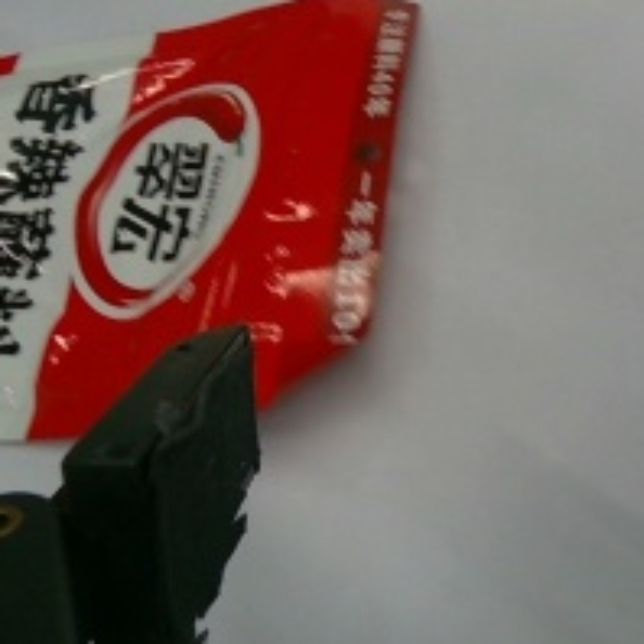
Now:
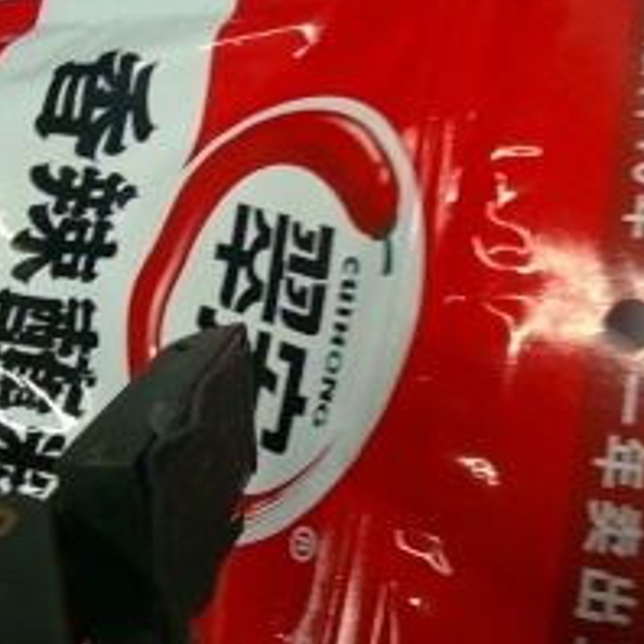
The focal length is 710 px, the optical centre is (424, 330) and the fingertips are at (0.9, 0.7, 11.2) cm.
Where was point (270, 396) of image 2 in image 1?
[168, 235]
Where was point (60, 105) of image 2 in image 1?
[32, 104]
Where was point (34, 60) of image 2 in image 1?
[12, 86]
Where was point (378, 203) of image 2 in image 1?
[235, 125]
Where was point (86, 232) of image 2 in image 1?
[47, 172]
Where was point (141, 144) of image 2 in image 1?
[86, 123]
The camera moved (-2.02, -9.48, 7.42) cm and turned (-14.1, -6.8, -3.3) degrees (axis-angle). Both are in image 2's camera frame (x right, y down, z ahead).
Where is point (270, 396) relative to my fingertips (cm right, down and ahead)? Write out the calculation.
Match in image 1: (168, 235)
Lens distortion: small
Without the rotation = (168, 235) rotated by (14.1, 6.8, 3.3) degrees = (257, 41)
Parallax in y = 41 - 396 = -355 px
Pixels from centre = 41 - 330 = -289 px
Depth = (focal length * move down - pixels from centre * move ahead) / parallax = (710 * (-9.48) - (-289) * 7.42) / (-355) = (-6730.8 - (-2144.38)) / (-355) = -4586.42 / (-355) = 12.9 cm
Right of the camera = (x - centre x) * depth / focal length = (270 - 424) * 12.9 / 710 = -2.8 cm
Down from the camera = (y - centre y) * depth / focal length = (396 - 330) * 12.9 / 710 = 1.2 cm
Offset = (right, down, depth) - fingertips = (-2.8, 1.2, 12.9) - (0.9, 0.7, 11.2) = (-3.7, 0.5, 1.7) cm
Between the fingers? maybe
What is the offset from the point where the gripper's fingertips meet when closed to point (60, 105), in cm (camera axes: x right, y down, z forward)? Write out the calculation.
Match in image 1: (32, 104)
Lens distortion: small
Without the rotation = (32, 104) rotated by (14.1, 6.8, 3.3) degrees = (116, -111)
Parallax in y = -111 - 105 = -216 px
Pixels from centre = -111 - 330 = -441 px
Depth = (focal length * move down - pixels from centre * move ahead) / parallax = (710 * (-9.48) - (-441) * 7.42) / (-216) = (-6730.8 - (-3272.22)) / (-216) = -3458.58 / (-216) = 16.0 cm
Right of the camera = (x - centre x) * depth / focal length = (60 - 424) * 16.0 / 710 = -8.2 cm
Down from the camera = (y - centre y) * depth / focal length = (105 - 330) * 16.0 / 710 = -5.1 cm
Offset = (right, down, depth) - fingertips = (-8.2, -5.1, 16.0) - (0.9, 0.7, 11.2) = (-9.1, -5.8, 4.8) cm
Between the fingers? no
